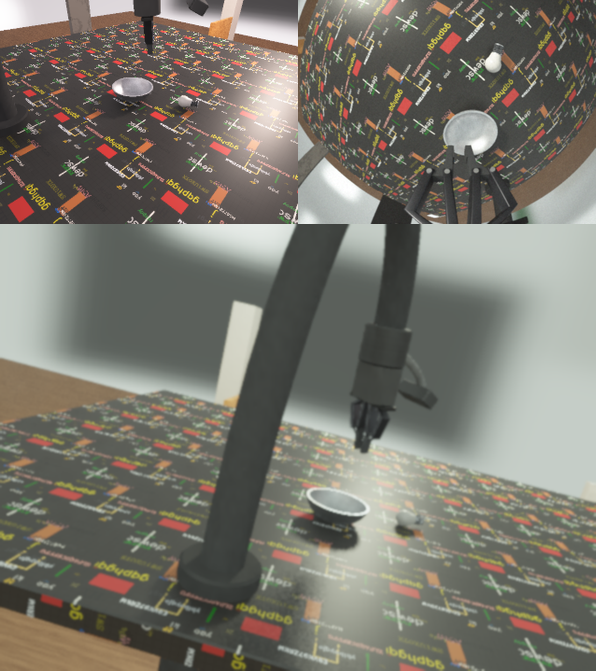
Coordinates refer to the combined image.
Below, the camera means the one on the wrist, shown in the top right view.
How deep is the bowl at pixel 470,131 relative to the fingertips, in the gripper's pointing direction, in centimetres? approx. 9.9 cm
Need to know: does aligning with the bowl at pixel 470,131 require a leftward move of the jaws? no
